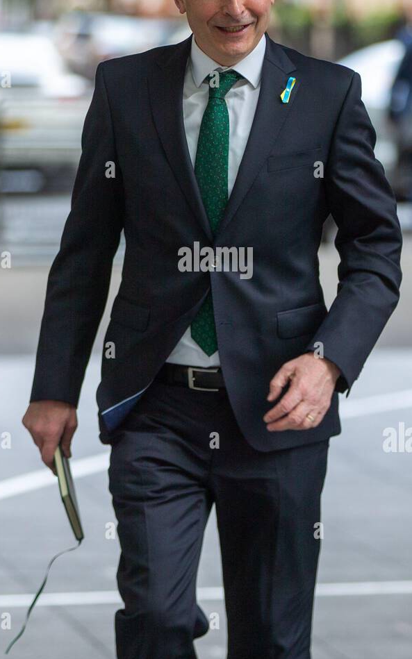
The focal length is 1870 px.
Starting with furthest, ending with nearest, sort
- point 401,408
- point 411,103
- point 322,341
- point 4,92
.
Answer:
point 4,92
point 411,103
point 401,408
point 322,341

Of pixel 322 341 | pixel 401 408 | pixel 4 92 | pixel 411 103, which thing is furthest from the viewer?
pixel 4 92

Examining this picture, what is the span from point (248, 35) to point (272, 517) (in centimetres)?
97

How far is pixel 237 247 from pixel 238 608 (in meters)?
0.76

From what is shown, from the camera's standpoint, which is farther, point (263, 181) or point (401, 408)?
point (401, 408)

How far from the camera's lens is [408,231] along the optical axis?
1626cm

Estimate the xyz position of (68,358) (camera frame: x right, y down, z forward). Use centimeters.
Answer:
(-29, 6, 388)

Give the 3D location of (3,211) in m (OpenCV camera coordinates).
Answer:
(-1.61, -0.94, 14.84)

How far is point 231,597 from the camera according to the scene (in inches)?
152

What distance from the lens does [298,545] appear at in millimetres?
3813

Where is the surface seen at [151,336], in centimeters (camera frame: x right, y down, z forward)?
(-11, 1, 375)

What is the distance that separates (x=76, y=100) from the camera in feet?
56.3

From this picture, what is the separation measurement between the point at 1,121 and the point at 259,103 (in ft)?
38.3

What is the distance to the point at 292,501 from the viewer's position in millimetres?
3778

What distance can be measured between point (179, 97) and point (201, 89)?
7 cm

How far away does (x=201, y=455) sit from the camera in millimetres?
3766

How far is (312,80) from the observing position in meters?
3.77

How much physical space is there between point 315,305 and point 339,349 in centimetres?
19

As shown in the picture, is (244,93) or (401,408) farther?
(401,408)

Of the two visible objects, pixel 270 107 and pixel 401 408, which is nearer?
pixel 270 107

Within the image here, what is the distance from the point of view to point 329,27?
40.3 m

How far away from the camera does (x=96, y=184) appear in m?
3.80

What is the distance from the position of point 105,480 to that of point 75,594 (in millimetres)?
1584
